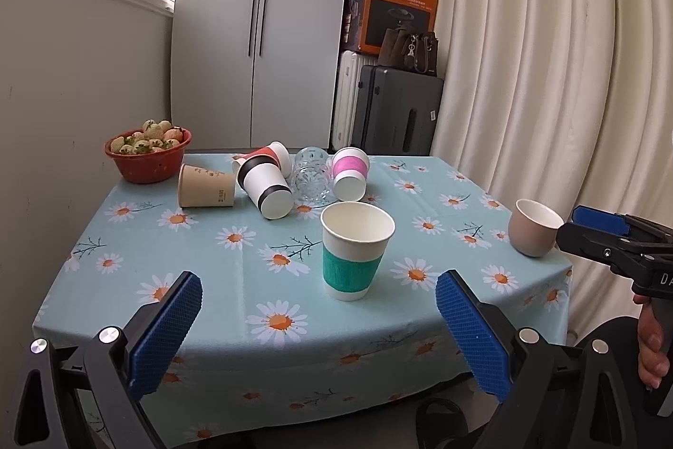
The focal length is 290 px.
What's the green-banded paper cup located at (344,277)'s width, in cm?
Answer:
roughly 6.1 cm
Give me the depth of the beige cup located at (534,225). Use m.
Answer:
Its depth is about 0.365 m.
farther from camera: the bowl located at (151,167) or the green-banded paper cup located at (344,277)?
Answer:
The bowl, by depth.
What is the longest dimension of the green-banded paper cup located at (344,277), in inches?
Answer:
About 4.1 in.
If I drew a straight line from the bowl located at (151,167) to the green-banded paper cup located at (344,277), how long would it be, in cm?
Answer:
I get 39.4 cm.
